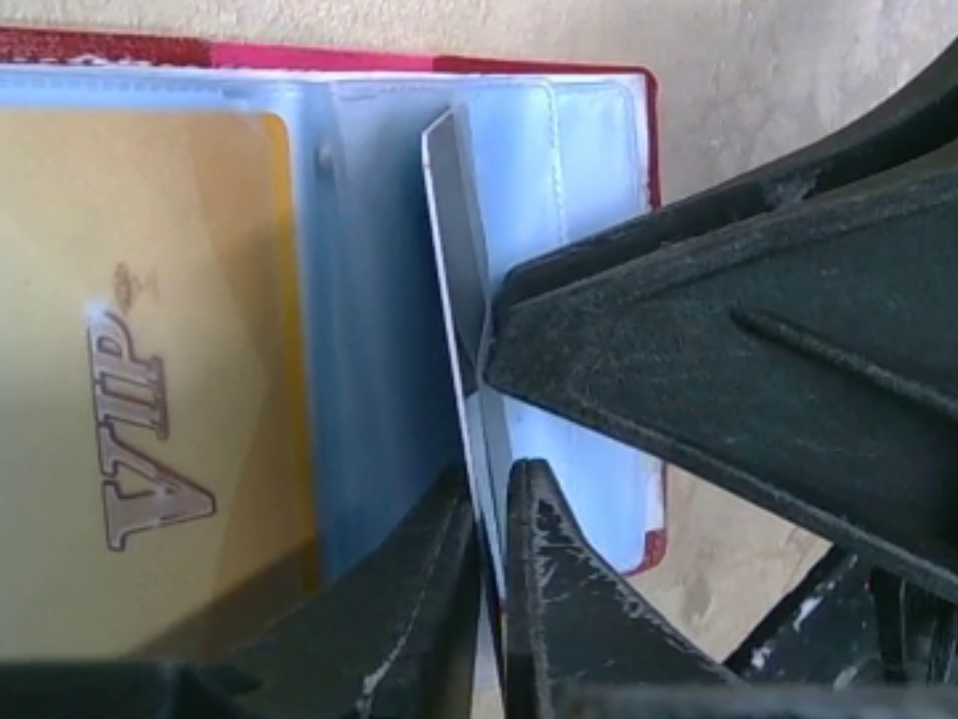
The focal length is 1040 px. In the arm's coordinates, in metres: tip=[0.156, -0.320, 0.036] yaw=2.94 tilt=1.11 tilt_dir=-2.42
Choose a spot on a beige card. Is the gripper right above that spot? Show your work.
Beige card: pixel (88, 311)
Spot straight below the gripper: (405, 466)
Offset right in the image ≈ -0.050 m
Offset up in the image ≈ 0.025 m
Image right, in the arm's axes = (cos(yaw), sin(yaw)) = (cos(2.94), sin(2.94)) = (-0.980, 0.200)
Image up, in the arm's axes = (-sin(yaw), cos(yaw)) = (-0.200, -0.980)
Move = offset right × image right + offset up × image up = -0.050 × (-0.980, 0.200) + 0.025 × (-0.200, -0.980) = (0.044, -0.035) m
Target = tip + move = (0.156, -0.320) + (0.044, -0.035) = (0.200, -0.355) m
Distance to move = √(0.044² + (-0.035)²) = 0.056 m
Lined up (within 0.02 m)? 0.056 ≥ 0.02, so no
